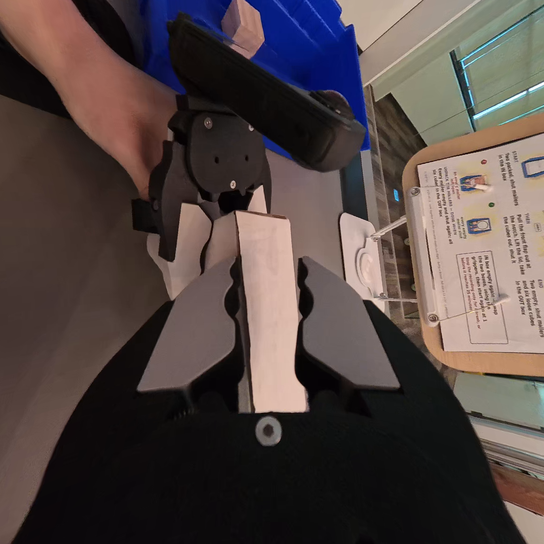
<question>What's the depth to the spot at (523, 530), in cm?</question>
<answer>310.3cm.</answer>
<question>What's the depth to the spot at (304, 293), in cm?</question>
<answer>10.1cm.</answer>
<question>What's the depth to the spot at (244, 336), in cm?</question>
<answer>14.2cm.</answer>
<question>What's the depth to the spot at (408, 97), in cm?</question>
<answer>344.5cm.</answer>
<question>What's the depth to the spot at (180, 331), in cm?</question>
<answer>8.0cm.</answer>
<question>What's the depth to the spot at (149, 124), in cm?</question>
<answer>15.4cm.</answer>
<question>Estimate the distance between the camera and the spot at (247, 40). Answer in cm.</question>
<answer>30.0cm.</answer>
